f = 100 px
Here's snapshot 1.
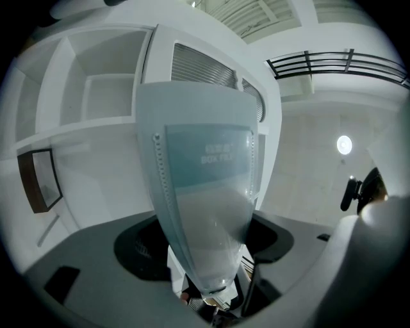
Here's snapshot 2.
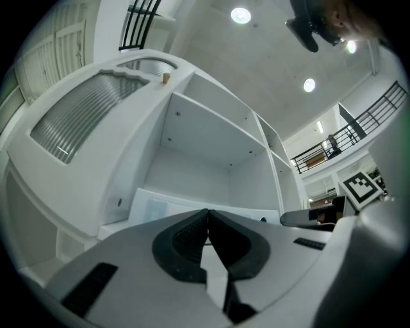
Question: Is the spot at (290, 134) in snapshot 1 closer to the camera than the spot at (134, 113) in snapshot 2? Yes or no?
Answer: No

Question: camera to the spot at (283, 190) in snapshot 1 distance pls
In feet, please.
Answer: 9.1ft

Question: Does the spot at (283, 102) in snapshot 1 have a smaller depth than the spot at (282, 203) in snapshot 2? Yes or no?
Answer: No

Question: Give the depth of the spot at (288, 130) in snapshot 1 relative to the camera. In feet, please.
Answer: 8.3ft

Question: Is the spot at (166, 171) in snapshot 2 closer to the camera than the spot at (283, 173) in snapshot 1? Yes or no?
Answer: Yes

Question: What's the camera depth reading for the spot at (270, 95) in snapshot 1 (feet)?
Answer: 3.8ft

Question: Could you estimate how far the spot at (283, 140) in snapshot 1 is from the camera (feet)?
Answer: 8.9ft

